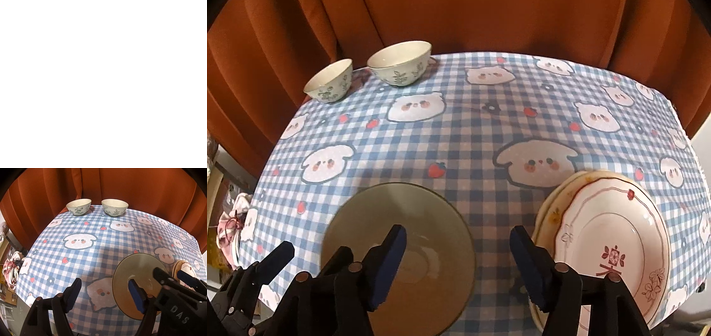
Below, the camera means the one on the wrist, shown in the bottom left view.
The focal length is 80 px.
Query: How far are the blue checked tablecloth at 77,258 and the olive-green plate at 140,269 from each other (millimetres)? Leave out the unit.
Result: 169
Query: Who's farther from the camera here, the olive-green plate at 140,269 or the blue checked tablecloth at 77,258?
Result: blue checked tablecloth
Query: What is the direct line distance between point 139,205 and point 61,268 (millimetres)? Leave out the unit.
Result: 525
